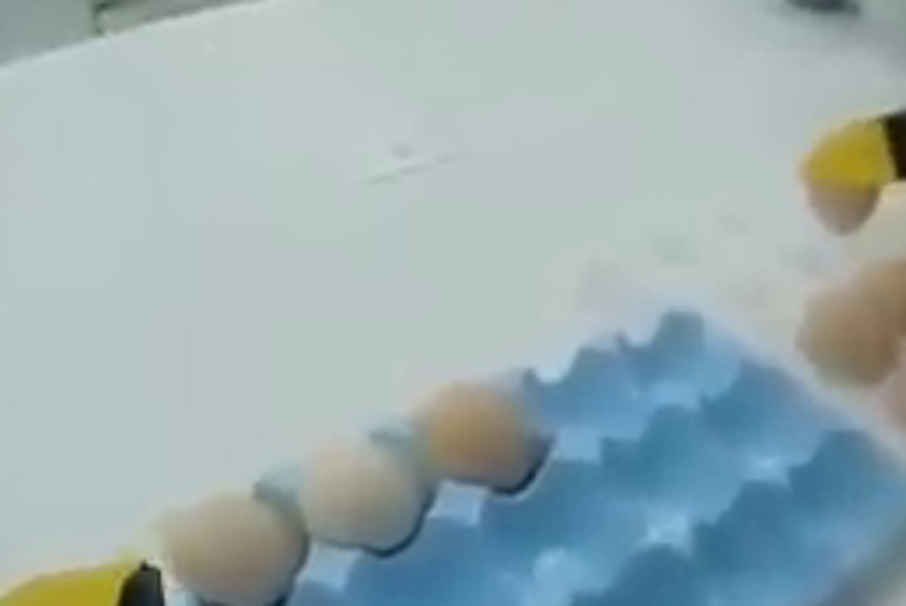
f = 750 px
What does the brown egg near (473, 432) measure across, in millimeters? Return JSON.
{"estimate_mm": 47}

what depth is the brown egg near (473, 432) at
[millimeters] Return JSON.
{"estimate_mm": 249}

